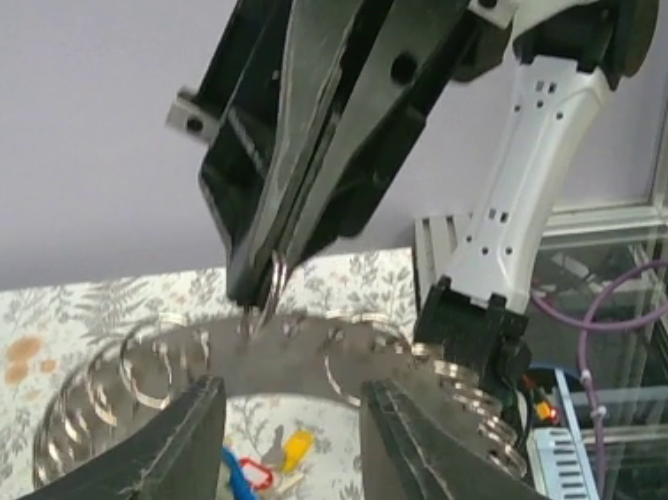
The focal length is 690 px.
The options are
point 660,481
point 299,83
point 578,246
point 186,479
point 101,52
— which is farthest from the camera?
point 660,481

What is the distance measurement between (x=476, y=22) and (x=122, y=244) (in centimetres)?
77.8

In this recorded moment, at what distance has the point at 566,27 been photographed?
534 millimetres

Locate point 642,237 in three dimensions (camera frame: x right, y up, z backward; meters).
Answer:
(0.363, 0.013, -0.826)

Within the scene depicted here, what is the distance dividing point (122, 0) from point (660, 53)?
56.7 cm

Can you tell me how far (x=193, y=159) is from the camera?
2.779 ft

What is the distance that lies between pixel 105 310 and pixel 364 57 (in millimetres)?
731

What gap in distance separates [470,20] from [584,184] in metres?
0.67

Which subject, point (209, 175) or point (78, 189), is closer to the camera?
point (209, 175)

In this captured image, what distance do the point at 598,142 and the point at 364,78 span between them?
2.265ft

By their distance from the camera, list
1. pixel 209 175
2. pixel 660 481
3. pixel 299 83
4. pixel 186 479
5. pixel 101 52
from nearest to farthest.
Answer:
1. pixel 186 479
2. pixel 299 83
3. pixel 209 175
4. pixel 101 52
5. pixel 660 481

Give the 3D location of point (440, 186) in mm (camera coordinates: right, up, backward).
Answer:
(132, 78, -873)

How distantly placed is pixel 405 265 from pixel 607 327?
240 mm

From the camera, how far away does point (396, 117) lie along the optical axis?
0.737 ft

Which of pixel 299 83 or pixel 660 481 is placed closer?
pixel 299 83

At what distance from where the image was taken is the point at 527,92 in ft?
1.80

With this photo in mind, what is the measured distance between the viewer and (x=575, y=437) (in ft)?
1.98

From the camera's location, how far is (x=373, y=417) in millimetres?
126

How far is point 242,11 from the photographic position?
0.22 metres

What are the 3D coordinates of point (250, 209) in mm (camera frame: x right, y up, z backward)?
(-25, 12, -200)

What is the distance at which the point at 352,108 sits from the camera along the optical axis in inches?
7.48

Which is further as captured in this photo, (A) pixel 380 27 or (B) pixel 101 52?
(B) pixel 101 52

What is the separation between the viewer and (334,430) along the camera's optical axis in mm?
651
